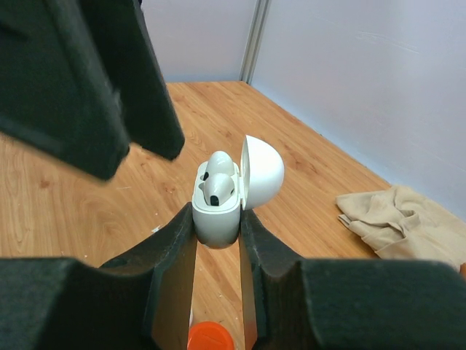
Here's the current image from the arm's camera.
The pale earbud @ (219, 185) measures 0.5 in across.
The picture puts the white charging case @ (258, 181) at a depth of 4.4 in.
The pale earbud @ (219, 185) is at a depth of 4.6 in.
